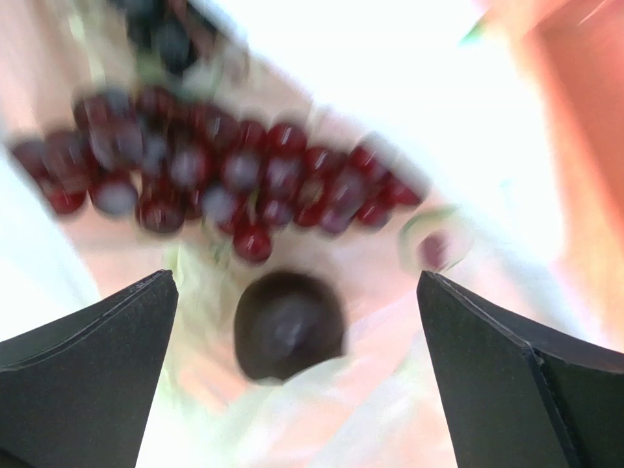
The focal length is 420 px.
Please say distance from gripper finger tip until the dark round fruit located at (290,325). Answer in inches. 3.0
